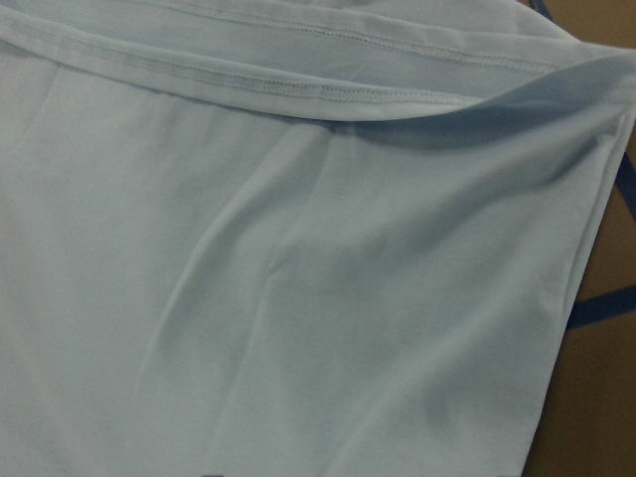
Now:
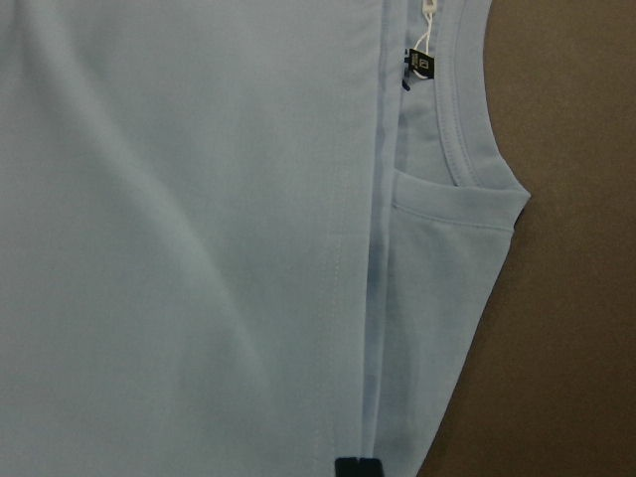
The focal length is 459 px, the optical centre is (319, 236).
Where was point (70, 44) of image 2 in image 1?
out of view
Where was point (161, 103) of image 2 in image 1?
out of view
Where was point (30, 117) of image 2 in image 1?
out of view
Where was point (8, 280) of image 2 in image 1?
out of view
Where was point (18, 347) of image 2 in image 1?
out of view
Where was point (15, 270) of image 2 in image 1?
out of view
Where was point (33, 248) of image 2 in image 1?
out of view
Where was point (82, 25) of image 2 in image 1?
out of view
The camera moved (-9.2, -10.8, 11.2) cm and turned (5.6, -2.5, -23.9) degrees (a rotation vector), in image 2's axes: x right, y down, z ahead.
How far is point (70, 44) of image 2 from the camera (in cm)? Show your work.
Match in image 1: out of view, so can't triangulate
Estimated depth ≈ 31.9 cm
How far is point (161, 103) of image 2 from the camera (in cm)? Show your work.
Match in image 1: out of view, so can't triangulate
Estimated depth ≈ 27.6 cm
